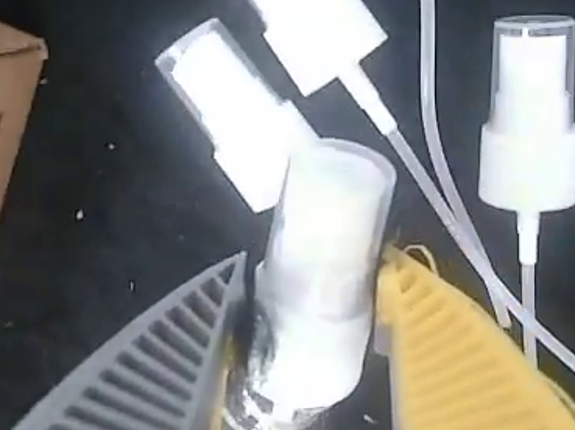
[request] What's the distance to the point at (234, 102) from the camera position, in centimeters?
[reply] approx. 17.1 cm
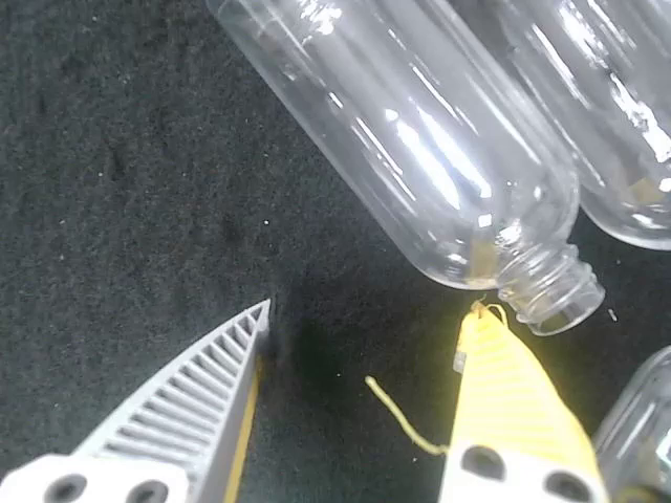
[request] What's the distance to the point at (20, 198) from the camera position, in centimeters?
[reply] approx. 14.6 cm
